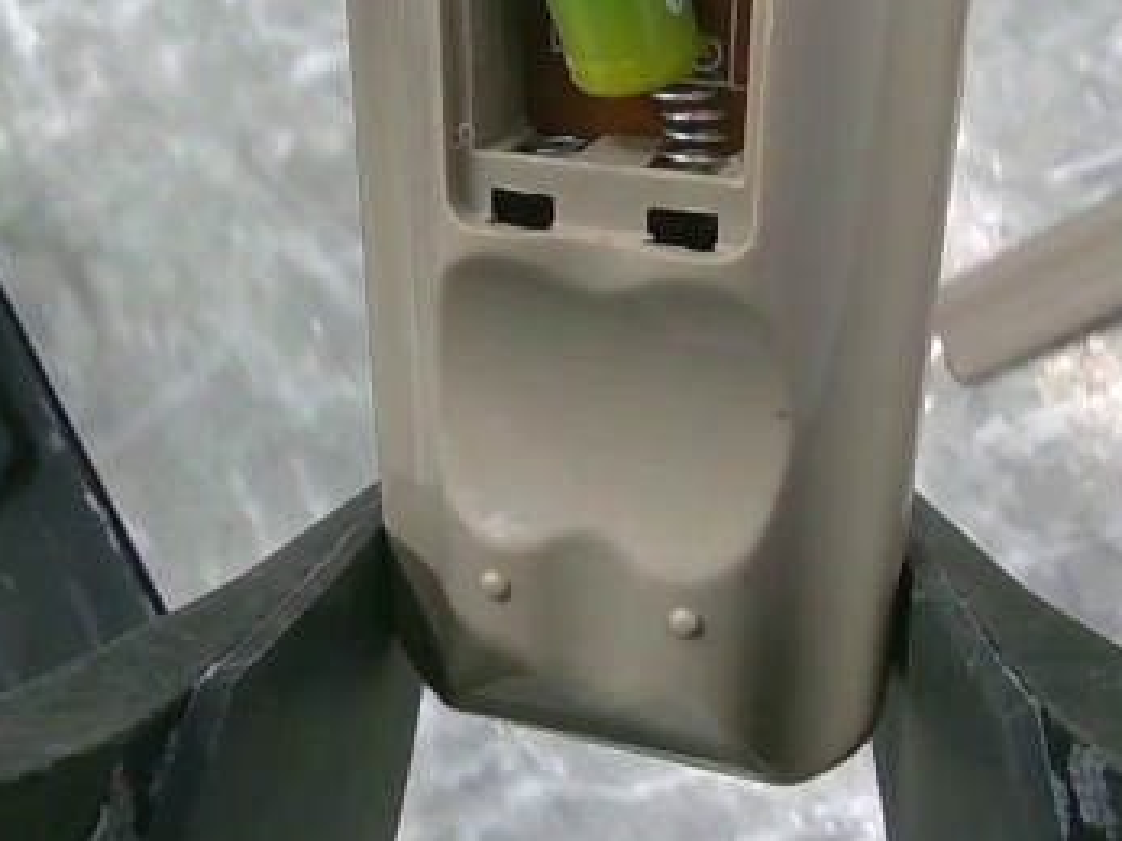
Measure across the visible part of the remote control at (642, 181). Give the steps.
Physical span ~ 4.5 cm
Opposite edges: (363, 181), (949, 181)
Span in pixels = 949 - 363 = 586 px
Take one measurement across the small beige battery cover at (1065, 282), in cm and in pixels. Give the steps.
Physical span ~ 2.5 cm
Opposite edges: (1042, 232), (1088, 331)
Span in pixels = sqrt((1088 - 1042)**2 + (331 - 232)**2) = 109 px
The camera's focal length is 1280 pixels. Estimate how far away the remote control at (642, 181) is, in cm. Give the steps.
Depth = focal length * physical span / span in pixels = 1280 * 4.5 / 586 = 9.8 cm
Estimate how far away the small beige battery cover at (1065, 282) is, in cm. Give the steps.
Depth = focal length * physical span / span in pixels = 1280 * 2.5 / 109 = 29.4 cm
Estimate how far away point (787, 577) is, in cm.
10.4
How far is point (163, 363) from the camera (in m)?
0.374
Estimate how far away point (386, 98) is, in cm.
9.7
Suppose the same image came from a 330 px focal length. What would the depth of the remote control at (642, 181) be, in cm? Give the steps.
Depth = focal length * physical span / span in pixels = 330 * 4.5 / 586 = 2.5 cm
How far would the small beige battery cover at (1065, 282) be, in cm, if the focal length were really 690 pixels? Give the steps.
Depth = focal length * physical span / span in pixels = 690 * 2.5 / 109 = 15.8 cm
